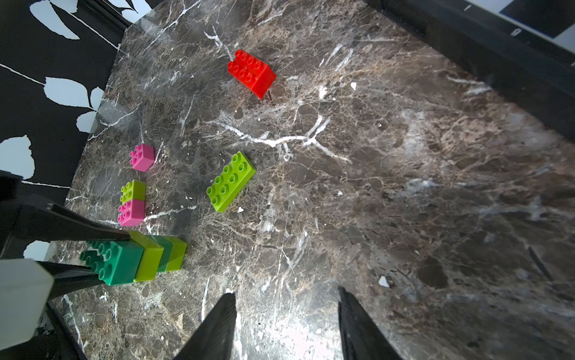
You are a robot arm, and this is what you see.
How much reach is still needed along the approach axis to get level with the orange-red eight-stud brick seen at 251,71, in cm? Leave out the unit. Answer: 20.9
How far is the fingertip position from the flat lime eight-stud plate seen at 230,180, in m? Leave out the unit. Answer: 0.157
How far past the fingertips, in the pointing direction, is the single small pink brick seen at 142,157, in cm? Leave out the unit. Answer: 25.5
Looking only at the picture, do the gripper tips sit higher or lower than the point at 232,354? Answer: higher
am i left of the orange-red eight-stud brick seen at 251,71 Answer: no
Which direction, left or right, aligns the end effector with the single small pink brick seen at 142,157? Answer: left
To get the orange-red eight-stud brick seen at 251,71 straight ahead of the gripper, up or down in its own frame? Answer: up
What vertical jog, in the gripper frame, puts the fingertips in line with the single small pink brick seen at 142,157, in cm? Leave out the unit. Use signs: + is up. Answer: -2.3
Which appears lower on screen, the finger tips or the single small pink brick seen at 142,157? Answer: the finger tips
